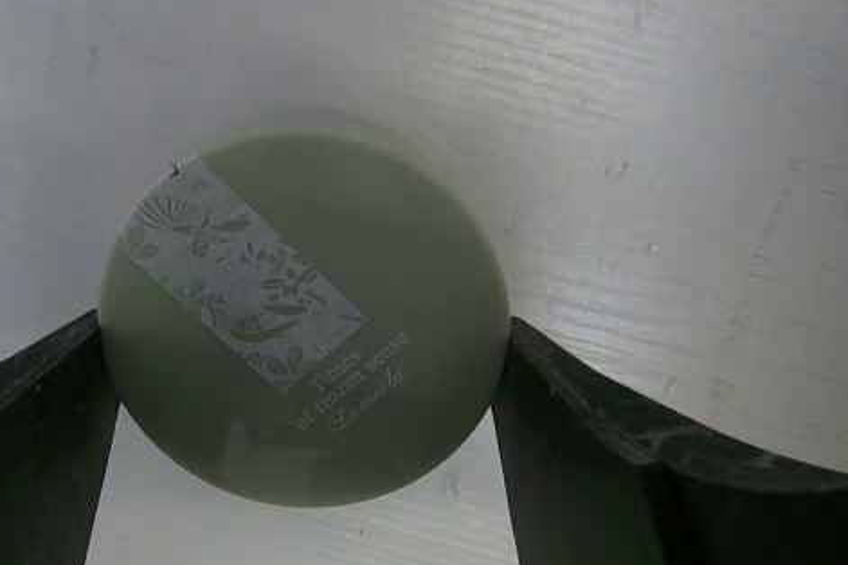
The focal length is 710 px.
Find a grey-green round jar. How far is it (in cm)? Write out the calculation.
Pixel: (310, 315)
Endpoints: (163, 178), (443, 458)
Apparent span = √((443 − 163)² + (458 − 178)²) = 396 px
Physical span ≈ 7.4 cm
Distance from the camera = focal length × physical span / apparent span = 710 × 7.4 / 396 = 13.3 cm
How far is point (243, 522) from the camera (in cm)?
17.7
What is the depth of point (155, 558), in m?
0.181
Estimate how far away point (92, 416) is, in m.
0.127
